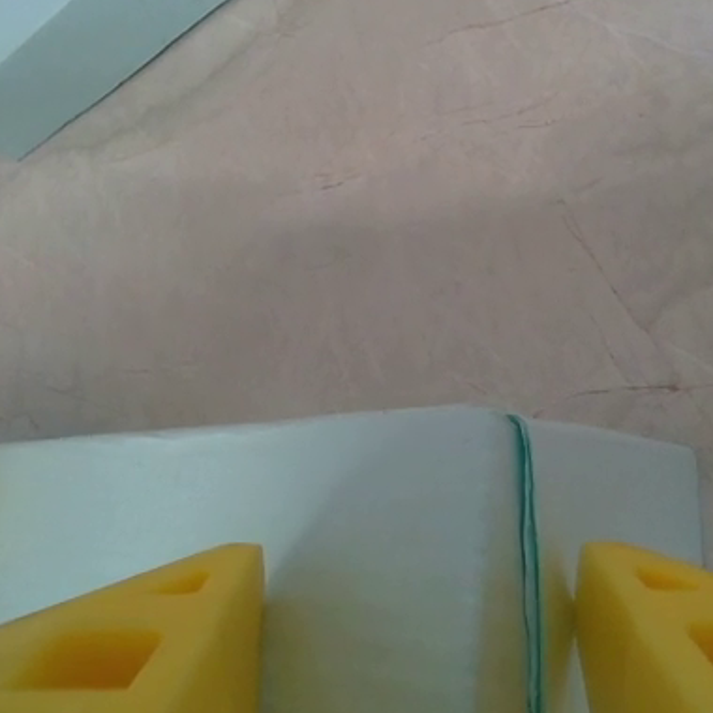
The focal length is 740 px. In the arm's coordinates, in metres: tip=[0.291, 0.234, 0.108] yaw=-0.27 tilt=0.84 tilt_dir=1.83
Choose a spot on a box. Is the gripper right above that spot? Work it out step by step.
Box: at (383, 528)
Spot straight below the gripper: (423, 582)
Gap right in the image ≈ -0.002 m
Gap up in the image ≈ 0.007 m
Image right, in the arm's axes = (cos(yaw), sin(yaw)) = (cos(-0.27), sin(-0.27)) = (0.964, -0.267)
Image up, in the arm's axes = (-sin(yaw), cos(yaw)) = (0.267, 0.964)
Move = gap right × image right + gap up × image up = -0.002 × (0.964, -0.267) + 0.007 × (0.267, 0.964) = (0.000, 0.007) m
New position = tip + move = (0.291, 0.234) + (0.000, 0.007) = (0.291, 0.241) m
Length of the move = √(0.000² + 0.007²) = 0.007 m
Lined up (within 0.02 m)? 0.007 < 0.02, so yes
